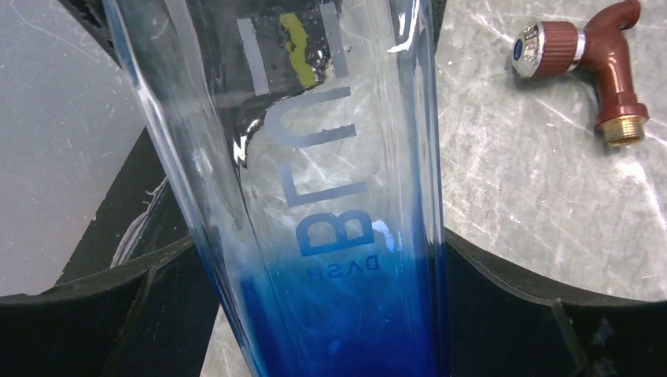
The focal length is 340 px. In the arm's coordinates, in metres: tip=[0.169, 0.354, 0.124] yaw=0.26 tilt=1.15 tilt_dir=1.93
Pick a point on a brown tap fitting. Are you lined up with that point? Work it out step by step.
Brown tap fitting: at (557, 49)
Where the gripper would land, going straight down: (365, 250)
Offset right in the picture ≈ 0.138 m
Offset up in the picture ≈ 0.128 m
Picture right, in the arm's axes = (cos(yaw), sin(yaw)) = (cos(0.26), sin(0.26)) = (0.966, 0.257)
Picture up, in the arm's axes = (-sin(yaw), cos(yaw)) = (-0.257, 0.966)
Move = offset right × picture right + offset up × picture up = 0.138 × (0.966, 0.257) + 0.128 × (-0.257, 0.966) = (0.100, 0.159) m
Goal = tip + move = (0.169, 0.354) + (0.100, 0.159) = (0.269, 0.513) m
Distance to move = √(0.100² + 0.159²) = 0.188 m
Lined up (within 0.02 m)? 0.188 ≥ 0.02, so no
